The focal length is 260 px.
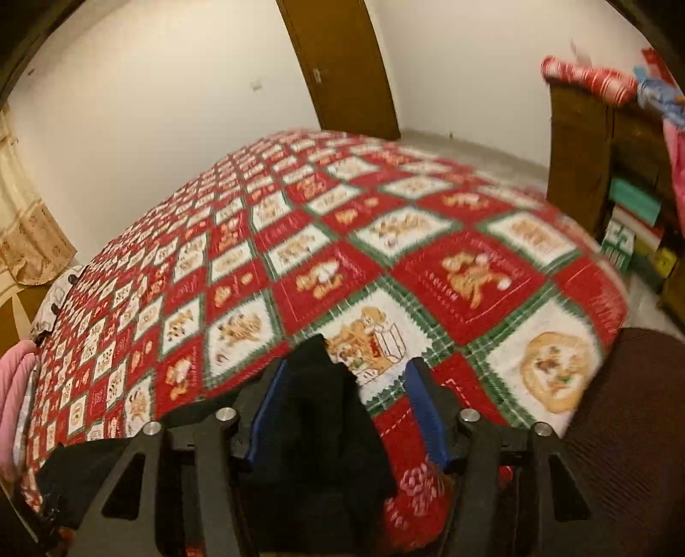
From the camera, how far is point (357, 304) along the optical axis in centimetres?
20.7

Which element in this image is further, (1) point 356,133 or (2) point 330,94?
(1) point 356,133

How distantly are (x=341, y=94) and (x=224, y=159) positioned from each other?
1.582 m

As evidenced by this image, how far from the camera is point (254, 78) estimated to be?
1.613 meters

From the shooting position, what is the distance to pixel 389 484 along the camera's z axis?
0.343 ft

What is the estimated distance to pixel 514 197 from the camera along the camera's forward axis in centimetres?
28.3

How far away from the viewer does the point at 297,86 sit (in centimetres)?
183.0

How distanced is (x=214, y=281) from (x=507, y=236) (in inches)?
15.07

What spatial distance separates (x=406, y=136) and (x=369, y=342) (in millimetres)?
2954

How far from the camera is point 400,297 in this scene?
7.55 inches

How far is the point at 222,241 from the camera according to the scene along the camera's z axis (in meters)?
0.475

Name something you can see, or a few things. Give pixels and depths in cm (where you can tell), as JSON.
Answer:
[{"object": "pants", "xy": [317, 386], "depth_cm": 15.1}, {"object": "wooden cabinet", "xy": [595, 142]}]

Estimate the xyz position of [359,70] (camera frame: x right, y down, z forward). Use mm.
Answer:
(138, -2248, 1917)

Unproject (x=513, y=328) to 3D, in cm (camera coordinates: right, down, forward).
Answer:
(10.7, 2.2, 14.2)

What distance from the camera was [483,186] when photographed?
0.320m

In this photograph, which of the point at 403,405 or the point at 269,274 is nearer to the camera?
the point at 403,405

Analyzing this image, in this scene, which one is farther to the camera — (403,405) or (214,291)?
(214,291)

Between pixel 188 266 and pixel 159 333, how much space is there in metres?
0.178
